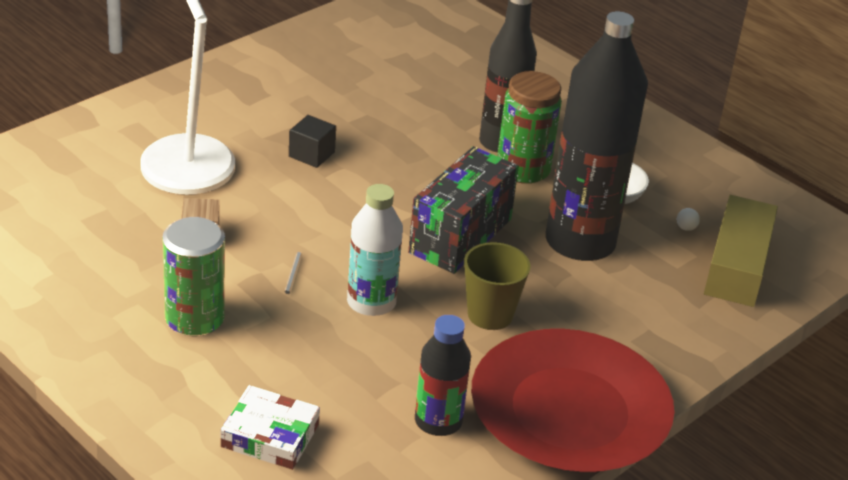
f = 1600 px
Q1. For this image, is the bottle near (443, 378) less than 3 metres away from the camera?
A1. Yes.

Q2. Depth reading at point (610, 137) (metres)? Just the number.
A2. 1.8

Q3. Let me know the depth of the box near (270, 427). (Unit: metres) Just the number.
A3. 1.6

Q4. How far is the cup near (494, 283) from me, looking through this camera (metres)? Just the number.
A4. 1.8

Q5. Pick the nearer of point (484, 252) and point (662, 92).
A5. point (484, 252)

Q6. distance camera point (73, 311)
(Unit: metres) Just the number.
A6. 1.8

Q7. Tell me the distance from the viewpoint to the jar near (530, 124). (Unit: metres) Just the number.
A7. 2.0

Q8. Checking: how far is point (366, 229) from my camera right now (metres)? Just the number.
A8. 1.7

